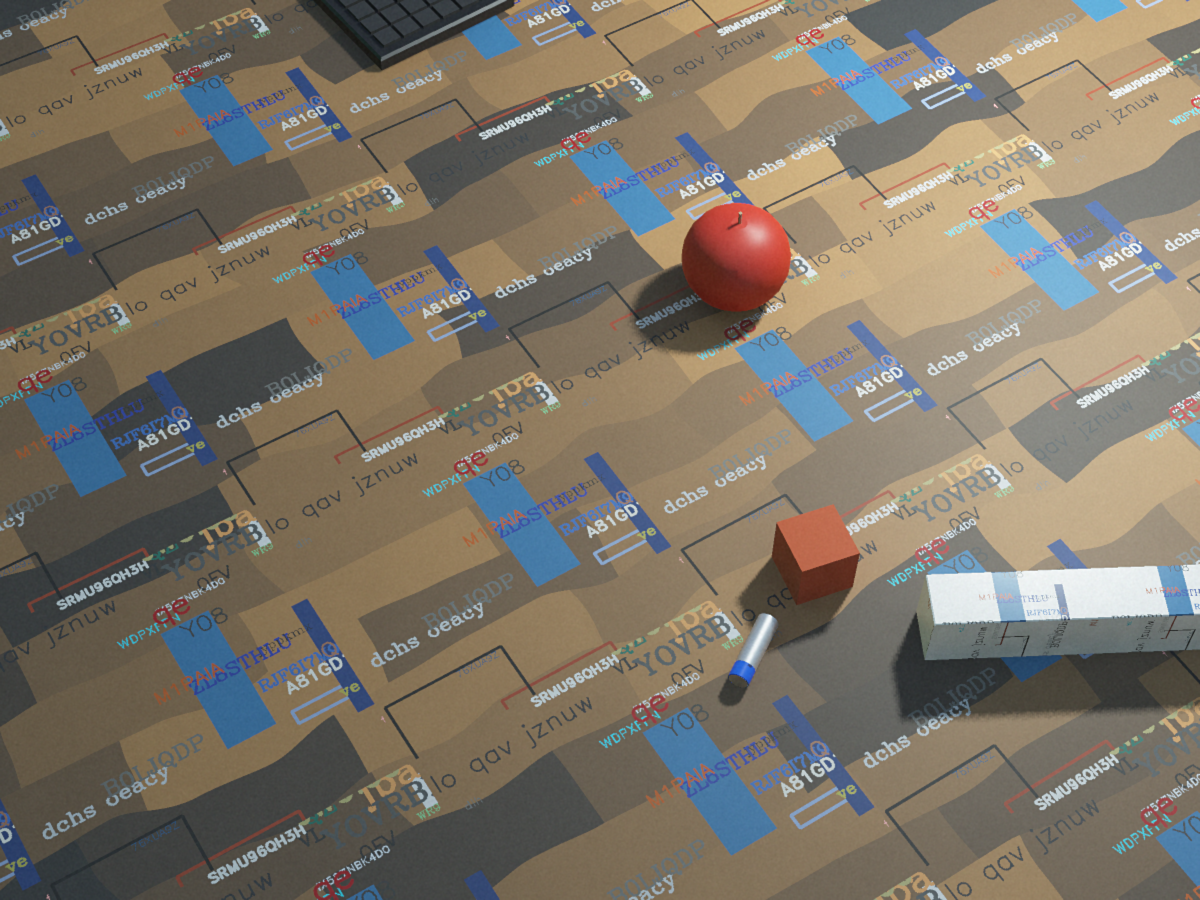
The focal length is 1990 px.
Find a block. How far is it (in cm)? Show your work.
Pixel: (815, 554)
Edge pixels: (802, 514), (829, 594)
Apparent size = sqrt((829 - 802)^2 + (594 - 514)^2) = 84 px
Real size: about 5.5 cm
Distance = focal length * real size / apparent size = 1990 * 5.5 / 84 = 130.3 cm
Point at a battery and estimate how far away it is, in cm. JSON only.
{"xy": [753, 650], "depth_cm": 126.8}
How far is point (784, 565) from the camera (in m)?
1.30
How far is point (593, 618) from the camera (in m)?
1.30
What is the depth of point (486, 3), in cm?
162.6
